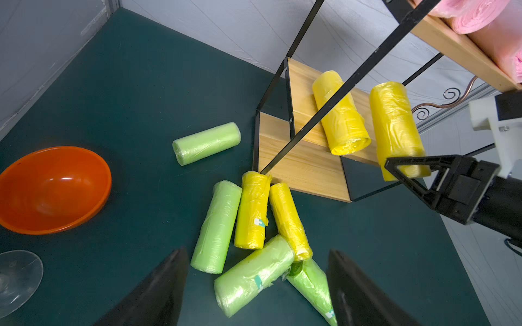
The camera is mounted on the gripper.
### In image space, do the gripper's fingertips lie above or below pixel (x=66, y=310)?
Above

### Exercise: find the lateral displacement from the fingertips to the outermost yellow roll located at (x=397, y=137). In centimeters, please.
Right by 20.1 cm

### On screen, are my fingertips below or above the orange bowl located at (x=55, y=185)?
Below

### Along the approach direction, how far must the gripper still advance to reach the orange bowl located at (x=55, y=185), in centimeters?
~15.5 cm

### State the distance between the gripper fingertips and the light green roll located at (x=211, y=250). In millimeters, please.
~222 mm

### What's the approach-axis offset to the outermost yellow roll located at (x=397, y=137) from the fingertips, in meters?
~0.186 m

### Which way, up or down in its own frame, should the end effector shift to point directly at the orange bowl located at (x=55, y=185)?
Down

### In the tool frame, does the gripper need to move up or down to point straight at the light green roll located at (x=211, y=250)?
Down

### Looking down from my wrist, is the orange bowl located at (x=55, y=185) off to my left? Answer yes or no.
Yes

